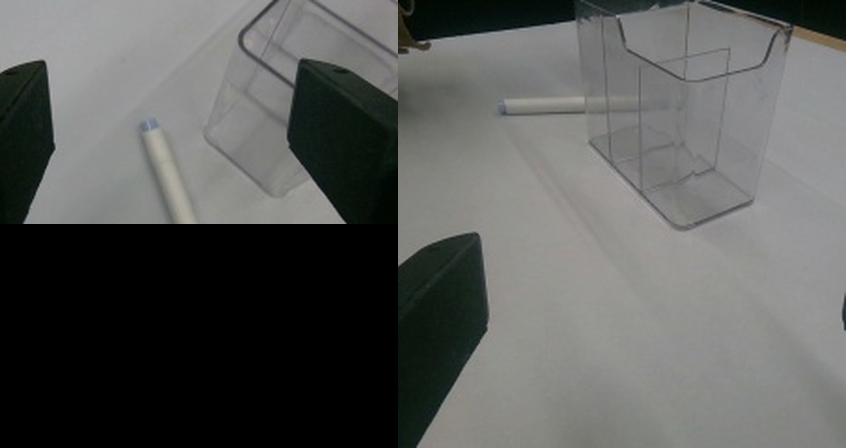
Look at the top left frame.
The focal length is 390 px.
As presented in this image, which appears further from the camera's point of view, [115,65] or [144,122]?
[115,65]

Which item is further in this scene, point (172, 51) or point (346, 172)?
point (172, 51)

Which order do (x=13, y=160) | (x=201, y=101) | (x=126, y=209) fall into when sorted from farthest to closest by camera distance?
(x=201, y=101) → (x=126, y=209) → (x=13, y=160)

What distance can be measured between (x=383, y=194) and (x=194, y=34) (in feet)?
0.686

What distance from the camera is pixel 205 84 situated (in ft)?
0.846

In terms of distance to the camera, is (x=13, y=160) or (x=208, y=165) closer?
(x=13, y=160)

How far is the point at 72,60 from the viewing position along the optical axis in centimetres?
25.4

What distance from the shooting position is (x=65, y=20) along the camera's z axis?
267mm

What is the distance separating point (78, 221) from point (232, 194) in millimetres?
89

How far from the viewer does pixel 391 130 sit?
78mm

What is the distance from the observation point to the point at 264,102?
165mm

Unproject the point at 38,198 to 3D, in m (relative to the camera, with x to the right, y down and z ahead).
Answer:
(-0.092, 0.049, 0.212)

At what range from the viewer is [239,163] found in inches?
9.31

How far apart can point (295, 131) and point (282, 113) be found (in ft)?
0.177

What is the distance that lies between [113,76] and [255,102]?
117 millimetres

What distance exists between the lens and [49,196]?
21.4cm

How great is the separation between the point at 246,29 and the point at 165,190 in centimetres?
10.5

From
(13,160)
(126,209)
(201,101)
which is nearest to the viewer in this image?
(13,160)

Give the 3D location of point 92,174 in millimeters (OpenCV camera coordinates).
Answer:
(-63, 37, 222)

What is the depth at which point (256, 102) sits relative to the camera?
0.551ft

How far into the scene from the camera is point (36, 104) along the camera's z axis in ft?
0.291

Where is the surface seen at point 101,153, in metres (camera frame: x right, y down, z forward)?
(-0.059, 0.025, 0.229)
